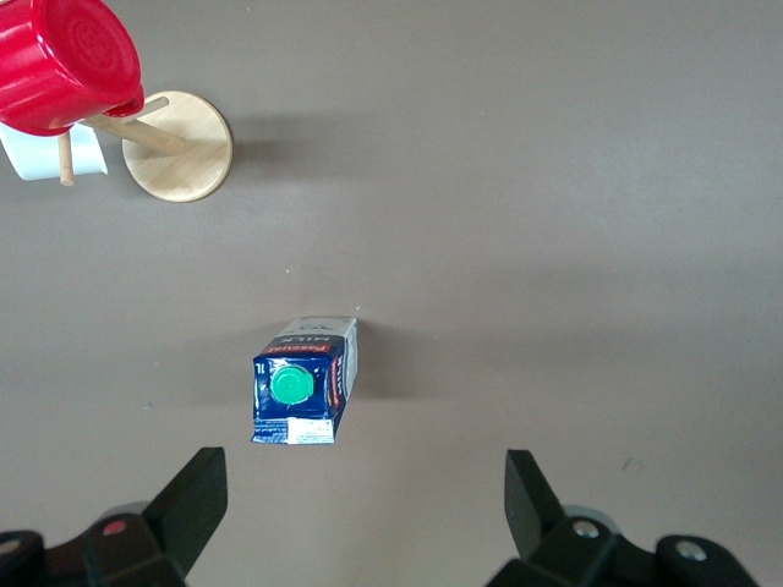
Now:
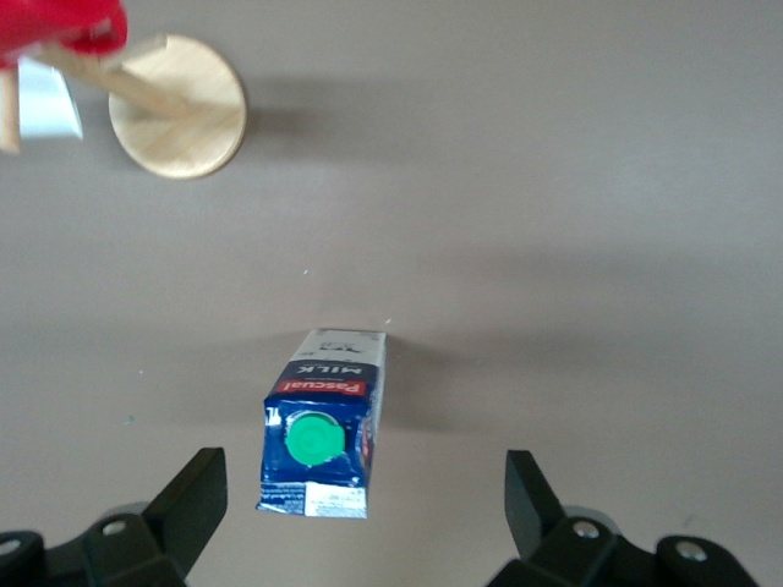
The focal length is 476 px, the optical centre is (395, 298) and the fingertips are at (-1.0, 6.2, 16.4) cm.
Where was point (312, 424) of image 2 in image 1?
[290, 374]
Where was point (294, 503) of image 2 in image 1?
[279, 434]
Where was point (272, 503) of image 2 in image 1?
[262, 435]
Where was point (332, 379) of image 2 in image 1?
[305, 344]
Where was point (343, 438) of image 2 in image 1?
[313, 383]
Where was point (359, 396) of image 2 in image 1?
[325, 353]
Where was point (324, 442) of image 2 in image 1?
[299, 386]
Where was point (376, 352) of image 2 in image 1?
[345, 329]
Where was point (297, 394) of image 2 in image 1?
[279, 354]
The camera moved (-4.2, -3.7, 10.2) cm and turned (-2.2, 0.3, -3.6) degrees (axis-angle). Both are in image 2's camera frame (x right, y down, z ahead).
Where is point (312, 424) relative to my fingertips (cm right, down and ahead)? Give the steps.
Same point in image 1: (290, 374)
Lens distortion: small
Without the rotation = (290, 374) rotated by (2.2, -0.3, 3.6) degrees = (284, 349)
Disparity in y = 349 - 424 = -75 px
Pixels from centre = 349 - 298 = 51 px
Depth = (focal length · move down - pixels from centre · move ahead) / disparity = (476 · (-3.7) - 51 · 10.2) / (-75) = (-1761.2 - 520.2) / (-75) = -2281.4 / (-75) = 30.4 cm
Right of the camera = (x - centre x) · depth / focal length = (312 - 395) · 30.4 / 476 = -5.3 cm
Down from the camera = (y - centre y) · depth / focal length = (424 - 298) · 30.4 / 476 = 8.0 cm
Offset = (right, down, depth) - fingertips = (-5.3, 8.0, 30.4) - (-1.0, 6.2, 16.4) = (-4.3, 1.8, 14.0) cm
Between the fingers? no
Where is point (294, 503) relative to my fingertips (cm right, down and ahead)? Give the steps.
Same point in image 1: (279, 434)
Lens distortion: small
Without the rotation = (279, 434) rotated by (2.2, -0.3, 3.6) degrees = (270, 407)
Disparity in y = 407 - 503 = -96 px
Pixels from centre = 407 - 298 = 109 px
Depth = (focal length · move down - pixels from centre · move ahead) / disparity = (476 · (-3.7) - 109 · 10.2) / (-96) = (-1761.2 - 1111.8) / (-96) = -2873 / (-96) = 29.9 cm
Right of the camera = (x - centre x) · depth / focal length = (294 - 395) · 29.9 / 476 = -6.3 cm
Down from the camera = (y - centre y) · depth / focal length = (503 - 298) · 29.9 / 476 = 12.9 cm
Offset = (right, down, depth) - fingertips = (-6.3, 12.9, 29.9) - (-1.0, 6.2, 16.4) = (-5.3, 6.7, 13.5) cm
Between the fingers? no
